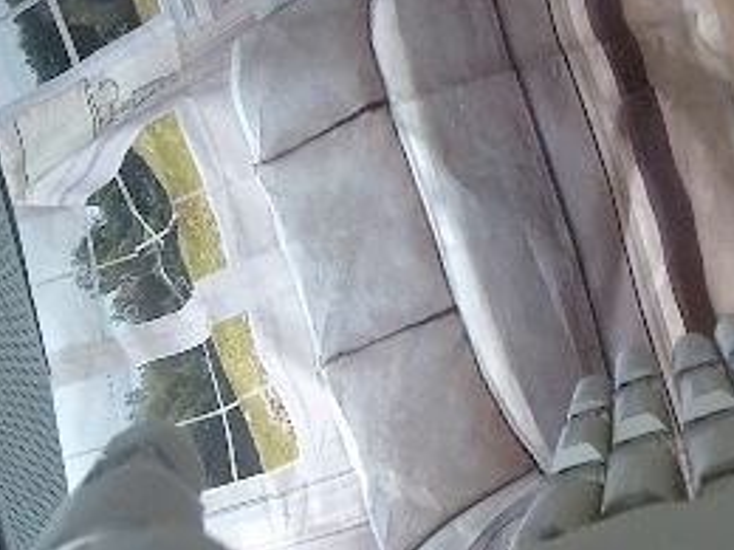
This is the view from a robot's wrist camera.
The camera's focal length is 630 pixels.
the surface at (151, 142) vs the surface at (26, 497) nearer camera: the surface at (151, 142)
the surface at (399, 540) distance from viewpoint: 589 mm
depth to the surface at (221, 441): 755 mm
